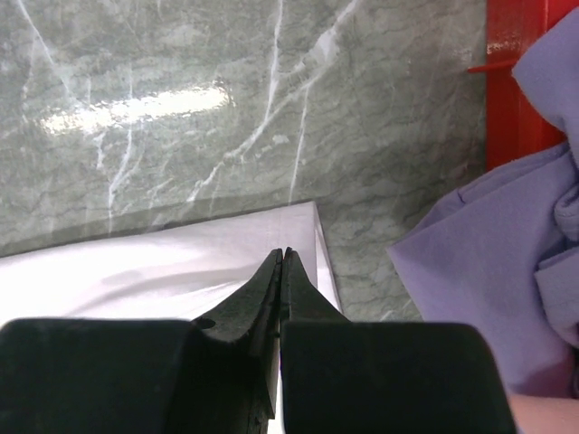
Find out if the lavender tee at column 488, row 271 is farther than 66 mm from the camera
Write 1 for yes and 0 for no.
1

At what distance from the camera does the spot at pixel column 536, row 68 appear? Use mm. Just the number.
115

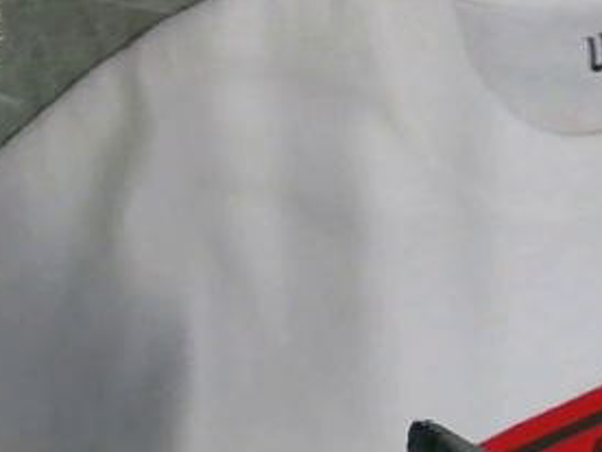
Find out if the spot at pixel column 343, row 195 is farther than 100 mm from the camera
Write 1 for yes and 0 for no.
1

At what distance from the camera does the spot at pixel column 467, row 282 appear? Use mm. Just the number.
266

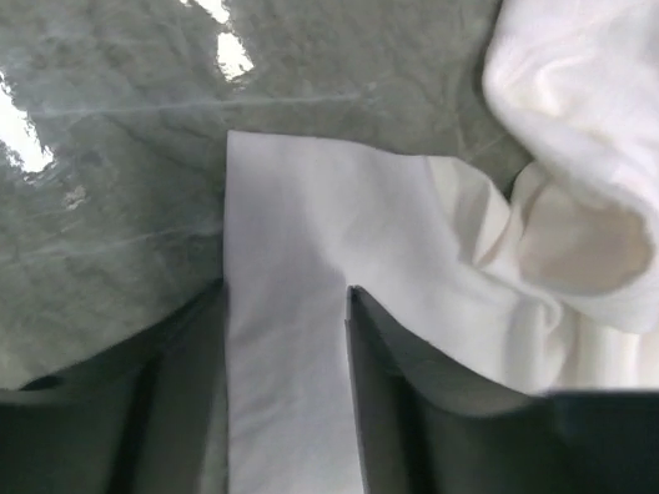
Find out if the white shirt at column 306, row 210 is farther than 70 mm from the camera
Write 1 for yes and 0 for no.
1

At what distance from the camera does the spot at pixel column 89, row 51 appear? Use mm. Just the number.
117

